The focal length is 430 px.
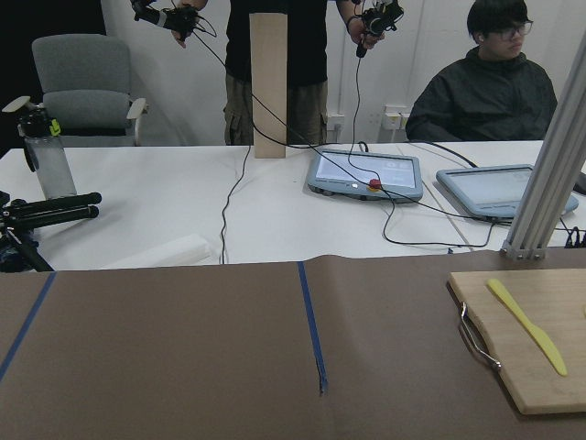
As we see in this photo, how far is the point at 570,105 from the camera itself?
58.6 centimetres

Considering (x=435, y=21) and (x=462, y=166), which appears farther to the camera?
(x=435, y=21)

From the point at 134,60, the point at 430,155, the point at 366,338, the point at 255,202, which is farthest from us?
the point at 134,60

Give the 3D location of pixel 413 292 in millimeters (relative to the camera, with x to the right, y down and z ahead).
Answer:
(190, 112, 675)

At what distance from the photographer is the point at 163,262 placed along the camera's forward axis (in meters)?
0.855

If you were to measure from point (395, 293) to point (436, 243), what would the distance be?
331 millimetres

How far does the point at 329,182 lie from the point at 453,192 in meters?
0.322

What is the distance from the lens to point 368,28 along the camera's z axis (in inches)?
46.30

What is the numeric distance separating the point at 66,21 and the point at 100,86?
337 mm

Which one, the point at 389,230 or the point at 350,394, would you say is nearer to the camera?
the point at 350,394

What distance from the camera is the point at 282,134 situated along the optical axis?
124.0 centimetres

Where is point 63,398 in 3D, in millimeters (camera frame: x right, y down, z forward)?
(-276, 211, 508)

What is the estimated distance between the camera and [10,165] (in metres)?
1.193

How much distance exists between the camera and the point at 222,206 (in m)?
1.055

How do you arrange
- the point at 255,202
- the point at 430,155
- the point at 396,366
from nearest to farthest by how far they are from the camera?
the point at 396,366
the point at 255,202
the point at 430,155

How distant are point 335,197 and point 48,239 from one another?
67.6 cm

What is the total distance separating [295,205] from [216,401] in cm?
62.0

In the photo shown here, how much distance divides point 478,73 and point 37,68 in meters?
1.971

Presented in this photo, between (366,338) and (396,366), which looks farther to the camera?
(366,338)

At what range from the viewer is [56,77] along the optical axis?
2.032 metres

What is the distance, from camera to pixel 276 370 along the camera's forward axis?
551 mm

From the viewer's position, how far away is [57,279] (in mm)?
676

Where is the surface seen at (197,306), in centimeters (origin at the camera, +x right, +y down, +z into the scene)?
(-14.4, 12.6, 63.8)
